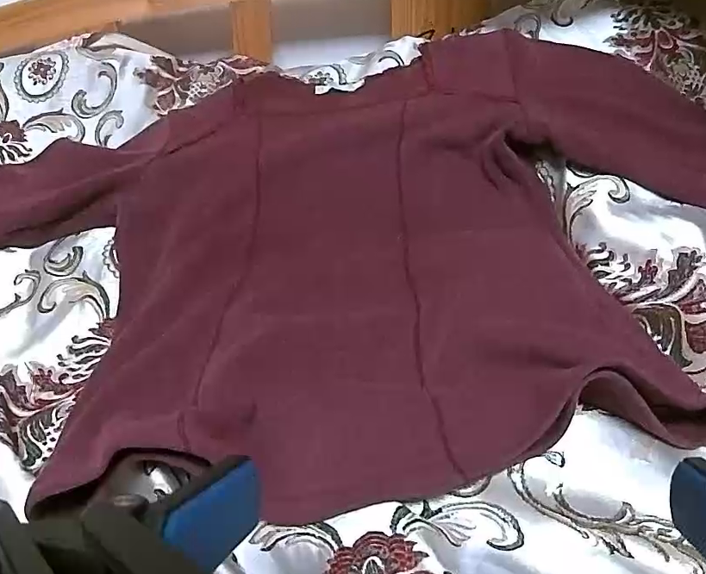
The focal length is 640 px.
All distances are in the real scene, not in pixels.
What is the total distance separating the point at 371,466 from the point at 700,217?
29.4 centimetres

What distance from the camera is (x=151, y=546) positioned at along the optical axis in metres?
0.08

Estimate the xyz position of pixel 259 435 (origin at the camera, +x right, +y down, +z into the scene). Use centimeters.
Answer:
(-5.1, 7.7, 32.8)

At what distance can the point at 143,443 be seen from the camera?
314 mm

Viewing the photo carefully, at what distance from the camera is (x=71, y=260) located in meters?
0.50

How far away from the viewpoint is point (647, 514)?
0.25 m

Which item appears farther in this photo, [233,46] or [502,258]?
[233,46]

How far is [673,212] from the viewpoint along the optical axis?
41.6 cm

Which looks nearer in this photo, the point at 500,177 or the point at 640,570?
the point at 640,570

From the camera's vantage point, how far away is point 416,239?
0.46 metres

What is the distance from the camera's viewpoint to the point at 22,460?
0.32m

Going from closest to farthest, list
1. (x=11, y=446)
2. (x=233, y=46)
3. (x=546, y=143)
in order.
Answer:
(x=11, y=446) < (x=546, y=143) < (x=233, y=46)

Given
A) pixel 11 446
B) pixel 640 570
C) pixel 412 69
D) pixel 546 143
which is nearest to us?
pixel 640 570

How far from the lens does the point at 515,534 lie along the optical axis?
0.28 m

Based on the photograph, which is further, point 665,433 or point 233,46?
point 233,46

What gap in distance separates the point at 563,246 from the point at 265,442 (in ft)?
0.83

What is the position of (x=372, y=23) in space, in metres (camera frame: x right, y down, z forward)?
(0.015, -0.318, 0.730)

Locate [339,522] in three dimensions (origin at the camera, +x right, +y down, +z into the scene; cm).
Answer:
(-0.9, 10.7, 28.0)

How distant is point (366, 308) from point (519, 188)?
6.65 inches

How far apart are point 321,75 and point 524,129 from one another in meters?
0.28

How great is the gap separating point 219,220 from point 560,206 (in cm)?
26.7

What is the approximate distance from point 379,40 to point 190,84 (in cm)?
23.3

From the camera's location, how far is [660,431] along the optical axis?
0.28 metres
